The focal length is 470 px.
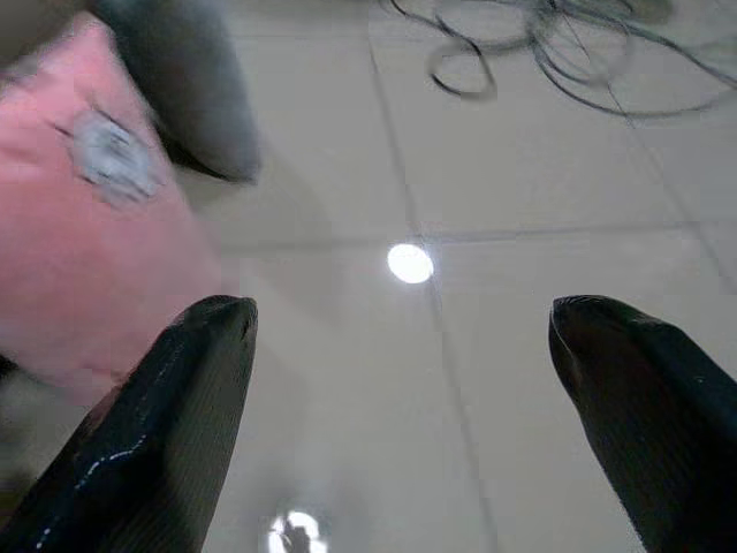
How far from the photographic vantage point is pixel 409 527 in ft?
1.84

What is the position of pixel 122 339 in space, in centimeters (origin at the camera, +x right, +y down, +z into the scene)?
(-23.0, 6.3, 44.0)

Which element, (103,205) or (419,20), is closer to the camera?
(103,205)

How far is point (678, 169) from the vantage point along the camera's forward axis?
93.9 centimetres

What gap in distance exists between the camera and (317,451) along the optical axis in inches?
23.36

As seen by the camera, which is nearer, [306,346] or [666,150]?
[306,346]

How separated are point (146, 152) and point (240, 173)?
36.6 centimetres

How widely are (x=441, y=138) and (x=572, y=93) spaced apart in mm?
355

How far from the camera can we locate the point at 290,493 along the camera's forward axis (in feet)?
1.85

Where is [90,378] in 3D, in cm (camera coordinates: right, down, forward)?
(-25.6, 9.8, 43.1)

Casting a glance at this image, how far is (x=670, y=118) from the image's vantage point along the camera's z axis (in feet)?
3.34

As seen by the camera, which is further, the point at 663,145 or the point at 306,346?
the point at 663,145

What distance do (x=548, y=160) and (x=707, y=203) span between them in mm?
317

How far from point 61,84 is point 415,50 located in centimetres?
83.9

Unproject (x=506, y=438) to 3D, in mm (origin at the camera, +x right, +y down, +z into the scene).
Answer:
(187, 224, 632)

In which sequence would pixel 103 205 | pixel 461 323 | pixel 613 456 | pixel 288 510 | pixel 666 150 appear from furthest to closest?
1. pixel 666 150
2. pixel 461 323
3. pixel 288 510
4. pixel 103 205
5. pixel 613 456

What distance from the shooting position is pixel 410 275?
29.57 inches

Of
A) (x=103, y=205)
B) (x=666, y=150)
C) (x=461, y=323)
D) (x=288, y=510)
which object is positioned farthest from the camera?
(x=666, y=150)

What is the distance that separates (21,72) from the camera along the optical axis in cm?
33.4

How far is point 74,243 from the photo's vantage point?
1.204ft

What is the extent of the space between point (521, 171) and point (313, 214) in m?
0.41

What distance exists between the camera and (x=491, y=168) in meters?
0.88

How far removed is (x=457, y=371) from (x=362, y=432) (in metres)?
0.16
